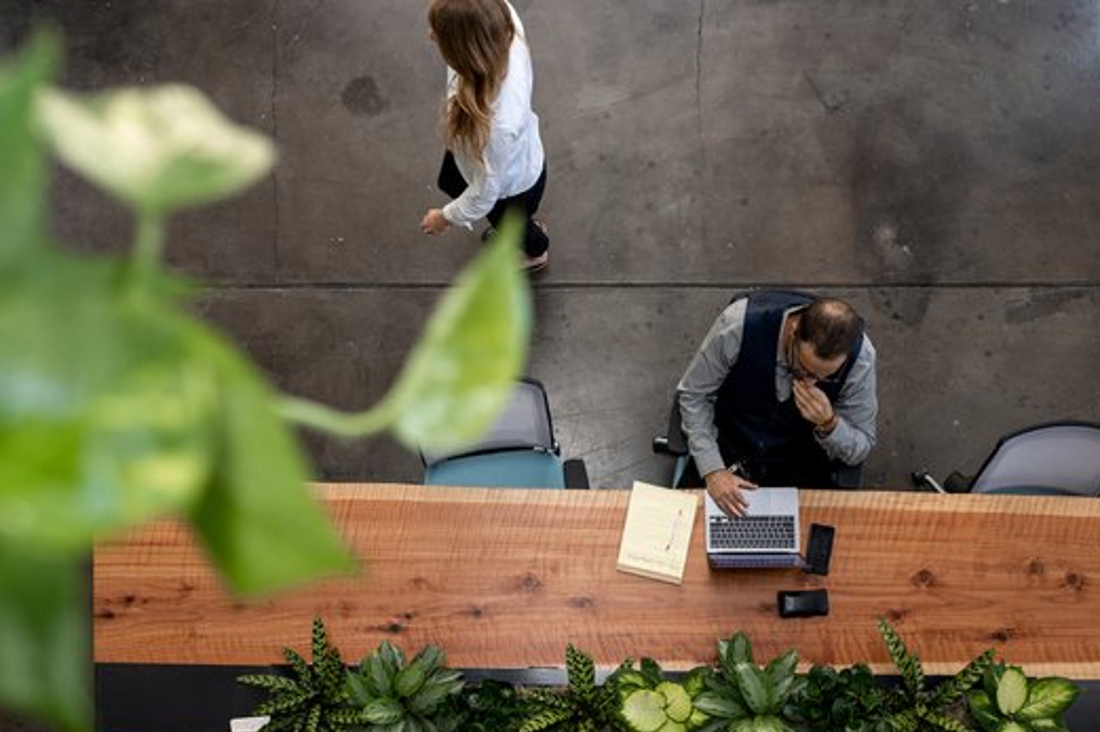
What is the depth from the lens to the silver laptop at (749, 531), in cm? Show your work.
Opposite edges: (704, 528), (800, 528)
Actual span across the view: about 27.6 cm
Apparent span = 800 - 704 = 96 px
Focal length: about 1040 px
Distance = focal length * actual span / apparent span = 1040 * 27.6 / 96 = 299.0 cm
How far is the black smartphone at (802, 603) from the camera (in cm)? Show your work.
Opposite edges: (776, 604), (829, 603)
Actual span across the view: about 14.9 cm
Apparent span = sqrt((829 - 776)^2 + (604 - 603)^2) = 53 px
Distance = focal length * actual span / apparent span = 1040 * 14.9 / 53 = 292.4 cm
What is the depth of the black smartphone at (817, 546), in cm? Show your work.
Opposite edges: (823, 523), (814, 575)
Actual span across the view: about 15.0 cm
Apparent span = sqrt((823 - 814)^2 + (575 - 523)^2) = 53 px
Distance = focal length * actual span / apparent span = 1040 * 15.0 / 53 = 294.3 cm
